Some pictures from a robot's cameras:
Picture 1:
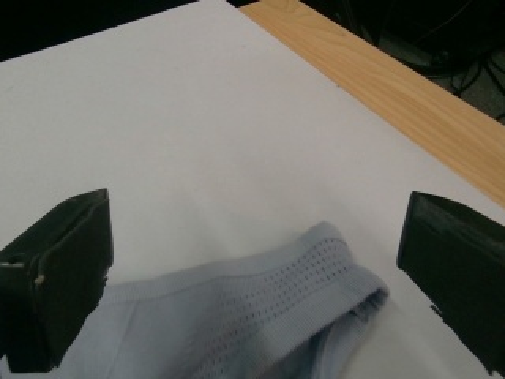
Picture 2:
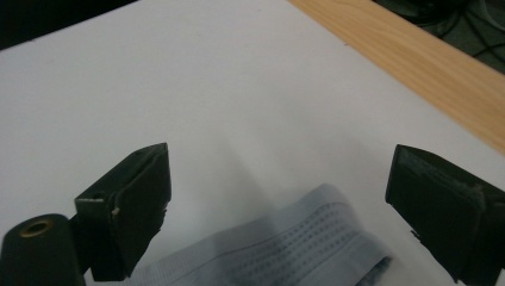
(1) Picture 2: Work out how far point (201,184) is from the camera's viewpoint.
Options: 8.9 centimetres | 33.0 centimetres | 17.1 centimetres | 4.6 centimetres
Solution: 17.1 centimetres
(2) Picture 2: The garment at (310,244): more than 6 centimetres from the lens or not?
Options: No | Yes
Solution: Yes
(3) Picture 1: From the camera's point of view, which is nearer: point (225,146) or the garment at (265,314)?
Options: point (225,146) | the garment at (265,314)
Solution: the garment at (265,314)
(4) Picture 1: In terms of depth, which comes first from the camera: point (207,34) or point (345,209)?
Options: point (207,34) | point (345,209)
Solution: point (345,209)
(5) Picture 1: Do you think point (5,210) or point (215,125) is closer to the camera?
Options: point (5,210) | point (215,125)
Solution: point (5,210)
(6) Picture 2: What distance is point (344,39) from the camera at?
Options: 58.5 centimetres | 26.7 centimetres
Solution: 26.7 centimetres
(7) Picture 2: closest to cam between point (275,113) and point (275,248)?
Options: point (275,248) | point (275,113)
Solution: point (275,248)
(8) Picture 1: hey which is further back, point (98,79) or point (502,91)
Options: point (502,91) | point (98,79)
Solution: point (502,91)
